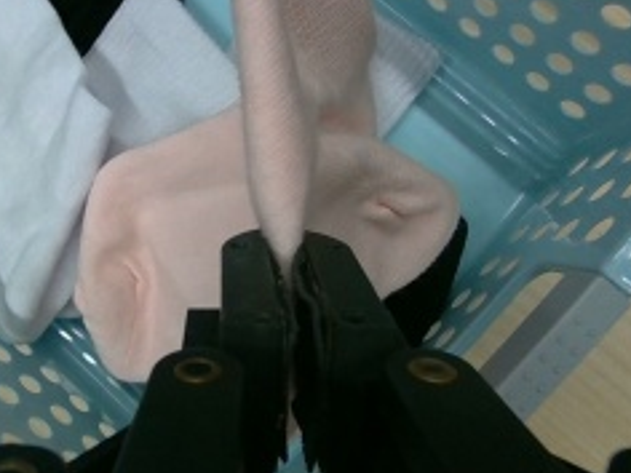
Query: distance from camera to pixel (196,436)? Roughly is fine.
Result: 6 centimeters
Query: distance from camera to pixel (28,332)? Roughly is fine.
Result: 19 centimeters
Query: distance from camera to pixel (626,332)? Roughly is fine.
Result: 23 centimeters
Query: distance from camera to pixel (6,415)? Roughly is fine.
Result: 16 centimeters
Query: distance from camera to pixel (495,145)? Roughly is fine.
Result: 23 centimeters
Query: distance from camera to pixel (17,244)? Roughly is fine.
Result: 19 centimeters
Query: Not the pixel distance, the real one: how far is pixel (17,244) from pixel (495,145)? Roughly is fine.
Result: 18 centimeters
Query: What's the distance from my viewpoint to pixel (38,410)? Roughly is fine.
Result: 18 centimeters
